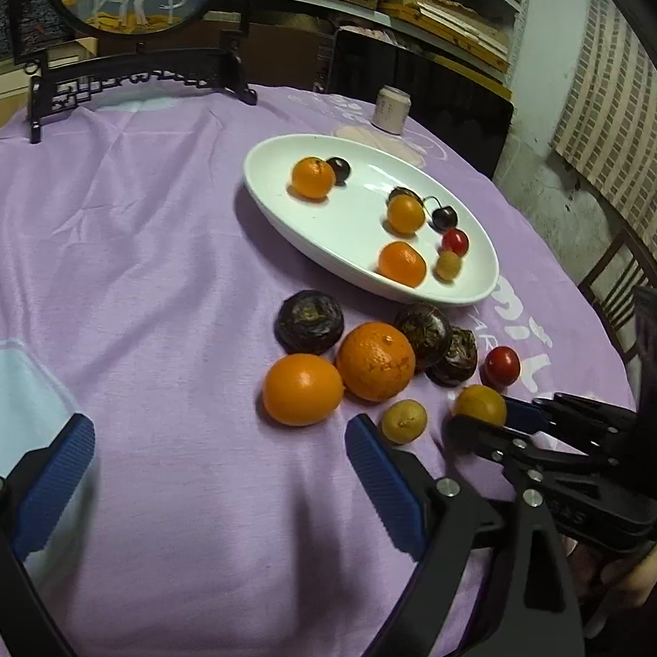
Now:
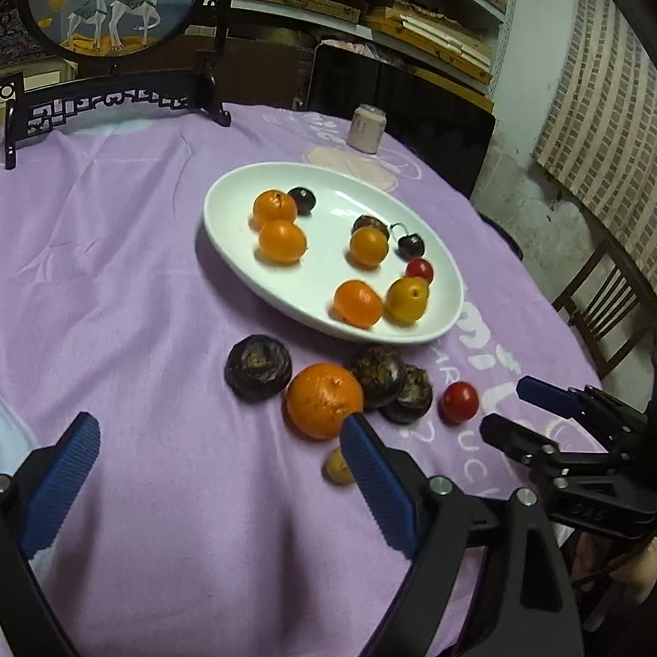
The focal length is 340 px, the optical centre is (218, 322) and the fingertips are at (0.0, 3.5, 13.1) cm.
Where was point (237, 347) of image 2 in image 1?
[287, 302]
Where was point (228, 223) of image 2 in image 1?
[267, 188]
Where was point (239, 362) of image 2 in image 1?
[291, 316]
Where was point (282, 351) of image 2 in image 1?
[334, 306]
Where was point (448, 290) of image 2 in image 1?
[483, 260]
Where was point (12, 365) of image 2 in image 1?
[46, 322]
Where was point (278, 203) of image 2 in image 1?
[317, 169]
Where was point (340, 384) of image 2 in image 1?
[392, 342]
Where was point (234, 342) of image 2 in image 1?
[283, 299]
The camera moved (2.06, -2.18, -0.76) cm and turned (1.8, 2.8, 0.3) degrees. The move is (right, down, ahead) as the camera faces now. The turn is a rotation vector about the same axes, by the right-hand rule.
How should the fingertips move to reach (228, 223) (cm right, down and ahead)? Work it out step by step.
Same point in image 1: (267, 188)
Lens distortion: too large to triangulate
Depth by eye ≈ 29.6 cm
Right of the camera ≈ 0.8 cm
Down from the camera ≈ -8.9 cm
From the fingertips = (right, down, depth) - fingertips = (0.8, -8.9, 29.6) - (0.0, 3.5, 13.1) = (0.8, -12.4, 16.5) cm
Between the fingers? no
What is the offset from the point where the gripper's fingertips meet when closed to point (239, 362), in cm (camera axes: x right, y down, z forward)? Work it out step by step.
Same point in image 1: (291, 316)
Lens distortion: small
Corrected for the turn = (291, 316) rotated by (-1.8, -2.8, -0.3) degrees = (274, 326)
Shift in y = 326 - 362 = -36 px
Pixels from centre = 326 - 322 = 4 px
Depth = (focal length · move down - pixels from centre · move ahead) / shift = (340 · (-2.18) - 4 · (-0.76)) / (-36) = (-741.2 - (-3.04)) / (-36) = -738.16 / (-36) = 20.5 cm
Right of the camera = (x - centre x) · depth / focal length = (239 - 218) · 20.5 / 340 = 1.3 cm
Down from the camera = (y - centre y) · depth / focal length = (362 - 322) · 20.5 / 340 = 2.4 cm
From the fingertips = (right, down, depth) - fingertips = (1.3, 2.4, 20.5) - (0.0, 3.5, 13.1) = (1.3, -1.1, 7.4) cm
Between the fingers? no
